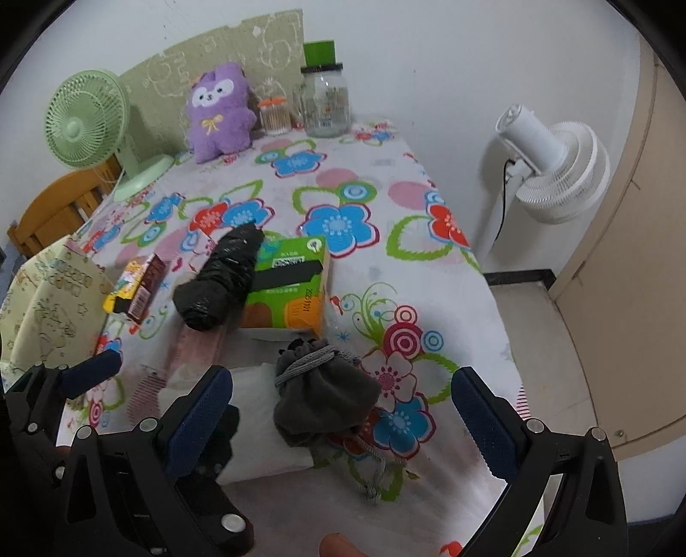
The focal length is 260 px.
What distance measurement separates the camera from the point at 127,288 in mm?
207

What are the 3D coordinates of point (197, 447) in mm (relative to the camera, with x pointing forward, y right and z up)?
(73, -52, -55)

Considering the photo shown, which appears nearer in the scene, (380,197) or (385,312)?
(385,312)

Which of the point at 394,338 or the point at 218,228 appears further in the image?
the point at 218,228

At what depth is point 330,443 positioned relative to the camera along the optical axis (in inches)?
5.73

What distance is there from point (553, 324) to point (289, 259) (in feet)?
4.245

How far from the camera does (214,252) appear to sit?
21.0 centimetres

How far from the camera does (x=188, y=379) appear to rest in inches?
6.22

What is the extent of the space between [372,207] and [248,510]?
0.300 m

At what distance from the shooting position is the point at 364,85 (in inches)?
17.76

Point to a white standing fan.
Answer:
[553,167]

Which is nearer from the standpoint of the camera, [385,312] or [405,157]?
[385,312]

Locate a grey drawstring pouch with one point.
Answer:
(322, 393)

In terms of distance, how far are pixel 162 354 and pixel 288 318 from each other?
0.114 meters

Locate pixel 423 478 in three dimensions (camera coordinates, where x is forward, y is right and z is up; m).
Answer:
(0.126, 0.050, -0.112)

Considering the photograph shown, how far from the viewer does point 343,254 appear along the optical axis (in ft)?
0.786

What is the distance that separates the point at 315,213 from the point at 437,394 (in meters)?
0.217

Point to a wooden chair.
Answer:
[56,210]

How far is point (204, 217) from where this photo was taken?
30.2 cm

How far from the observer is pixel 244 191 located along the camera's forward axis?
0.328 m
